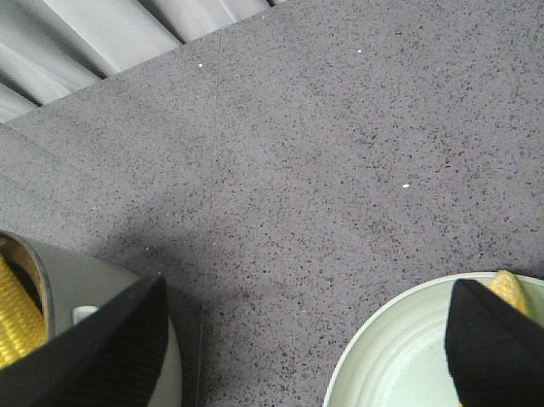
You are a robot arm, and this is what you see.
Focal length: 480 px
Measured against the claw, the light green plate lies right.
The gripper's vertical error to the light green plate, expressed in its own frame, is 153 millimetres down.
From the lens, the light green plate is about 303 millimetres away.
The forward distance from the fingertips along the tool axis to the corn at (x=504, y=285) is 129 millimetres.
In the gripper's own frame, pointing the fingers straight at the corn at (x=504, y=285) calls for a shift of 107 millimetres right and 72 millimetres down.
